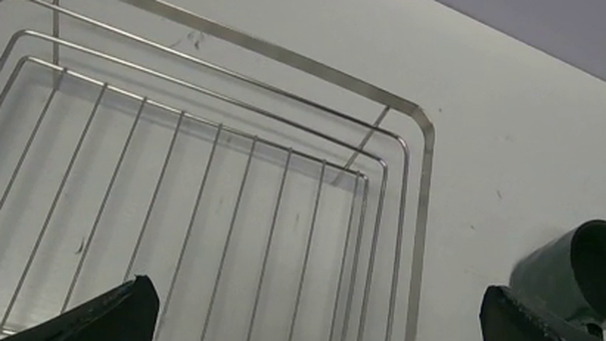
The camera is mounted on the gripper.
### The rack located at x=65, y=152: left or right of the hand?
left

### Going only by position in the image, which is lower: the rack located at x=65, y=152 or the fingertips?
the fingertips

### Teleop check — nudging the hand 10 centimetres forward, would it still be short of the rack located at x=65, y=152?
yep

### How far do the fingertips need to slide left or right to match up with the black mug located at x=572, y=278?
18.9 centimetres to the right

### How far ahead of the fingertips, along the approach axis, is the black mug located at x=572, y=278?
18.2 centimetres

